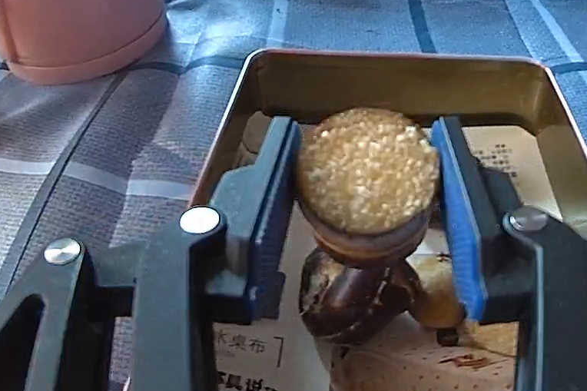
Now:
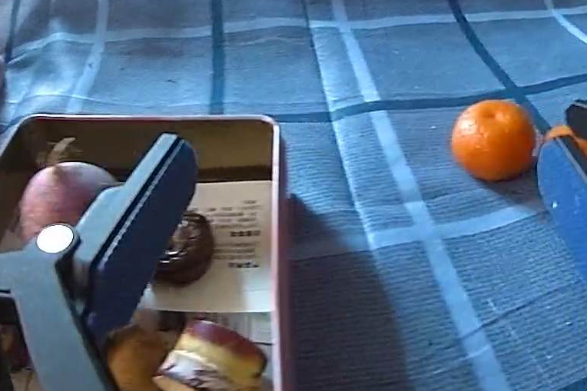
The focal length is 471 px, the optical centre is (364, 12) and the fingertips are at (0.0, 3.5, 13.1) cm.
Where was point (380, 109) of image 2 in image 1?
[586, 69]
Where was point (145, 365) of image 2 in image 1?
[457, 311]
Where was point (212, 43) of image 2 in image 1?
out of view
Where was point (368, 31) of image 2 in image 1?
[552, 2]
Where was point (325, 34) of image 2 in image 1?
[516, 0]
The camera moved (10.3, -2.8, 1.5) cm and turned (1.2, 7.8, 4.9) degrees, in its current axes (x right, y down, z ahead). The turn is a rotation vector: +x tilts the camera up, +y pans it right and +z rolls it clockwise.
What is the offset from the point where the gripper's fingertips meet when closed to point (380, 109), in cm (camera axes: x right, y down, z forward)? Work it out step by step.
In image 1: (586, 69)
Lens distortion: too large to triangulate
Estimated depth ~ 29.7 cm
Right of the camera = (x - centre x) * depth / focal length = (380 - 364) * 29.7 / 471 = 1.0 cm
Down from the camera = (y - centre y) * depth / focal length = (109 - 12) * 29.7 / 471 = 6.1 cm
From the fingertips = (right, down, depth) - fingertips = (1.0, 6.1, 29.7) - (0.0, 3.5, 13.1) = (1.0, 2.6, 16.6) cm
Is that point where the fingertips would close? no
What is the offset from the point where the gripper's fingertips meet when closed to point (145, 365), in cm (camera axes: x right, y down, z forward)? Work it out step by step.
In image 1: (457, 311)
Lens distortion: too large to triangulate
Estimated depth ~ 12.1 cm
Right of the camera ~ -8.0 cm
Down from the camera ~ 12.9 cm
From the fingertips = (right, down, depth) - fingertips = (-8.0, 12.9, 12.1) - (0.0, 3.5, 13.1) = (-8.0, 9.4, -1.0) cm
Is that point where the fingertips would close? no
